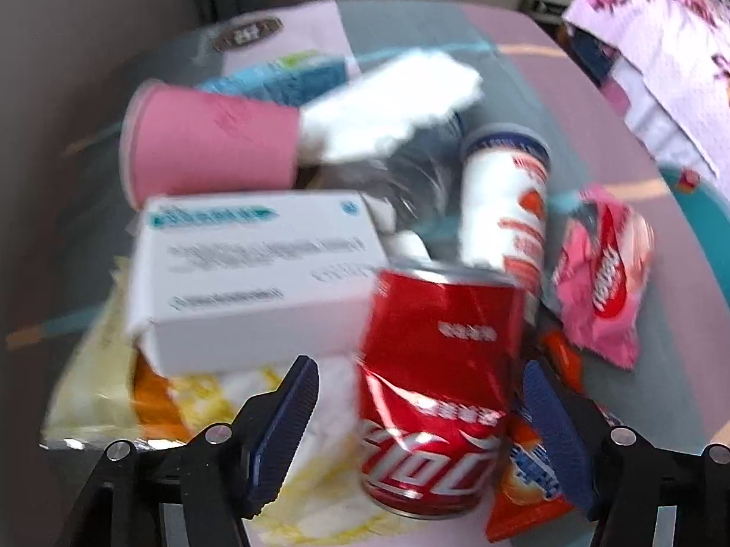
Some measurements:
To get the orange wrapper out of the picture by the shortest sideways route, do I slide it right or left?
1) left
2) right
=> 2)
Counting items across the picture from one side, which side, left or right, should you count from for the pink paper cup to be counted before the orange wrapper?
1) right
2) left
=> 2)
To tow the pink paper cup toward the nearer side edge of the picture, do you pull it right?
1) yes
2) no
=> 2)
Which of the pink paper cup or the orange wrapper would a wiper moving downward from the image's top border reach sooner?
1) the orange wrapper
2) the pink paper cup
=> 2)
